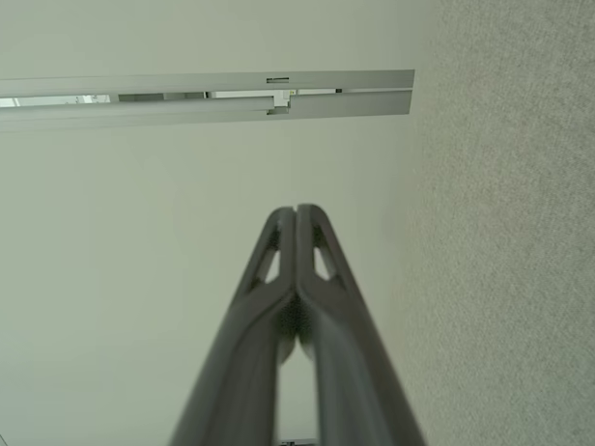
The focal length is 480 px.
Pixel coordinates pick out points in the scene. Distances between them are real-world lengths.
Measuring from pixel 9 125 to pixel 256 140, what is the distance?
0.408 metres

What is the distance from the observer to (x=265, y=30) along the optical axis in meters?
0.686

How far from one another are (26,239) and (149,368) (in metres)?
0.438

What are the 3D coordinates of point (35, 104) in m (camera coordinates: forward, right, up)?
(0.739, -0.424, 0.191)

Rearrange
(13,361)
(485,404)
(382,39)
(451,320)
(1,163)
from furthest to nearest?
(13,361), (1,163), (382,39), (451,320), (485,404)

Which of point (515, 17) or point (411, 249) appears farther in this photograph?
point (411, 249)

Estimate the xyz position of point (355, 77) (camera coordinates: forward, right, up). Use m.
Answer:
(0.743, 0.093, 0.231)

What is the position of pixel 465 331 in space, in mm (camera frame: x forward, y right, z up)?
(324, 110, -71)

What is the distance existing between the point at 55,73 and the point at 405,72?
547mm

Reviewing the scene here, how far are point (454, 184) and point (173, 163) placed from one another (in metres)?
0.591

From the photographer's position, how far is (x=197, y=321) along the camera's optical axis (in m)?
1.064

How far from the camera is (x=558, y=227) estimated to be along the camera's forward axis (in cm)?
21.7

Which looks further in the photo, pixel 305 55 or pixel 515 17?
pixel 305 55

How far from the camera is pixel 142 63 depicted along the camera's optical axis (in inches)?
27.73

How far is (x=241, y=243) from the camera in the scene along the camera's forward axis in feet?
3.072

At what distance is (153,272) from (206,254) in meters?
0.120

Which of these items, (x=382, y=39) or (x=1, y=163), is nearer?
(x=382, y=39)

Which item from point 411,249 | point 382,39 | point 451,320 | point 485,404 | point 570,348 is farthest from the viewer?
point 382,39

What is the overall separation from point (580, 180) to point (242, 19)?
0.586 meters

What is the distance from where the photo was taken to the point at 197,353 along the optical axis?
44.48 inches

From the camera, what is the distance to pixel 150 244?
92.3cm

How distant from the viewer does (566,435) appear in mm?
226

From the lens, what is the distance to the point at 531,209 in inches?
9.33
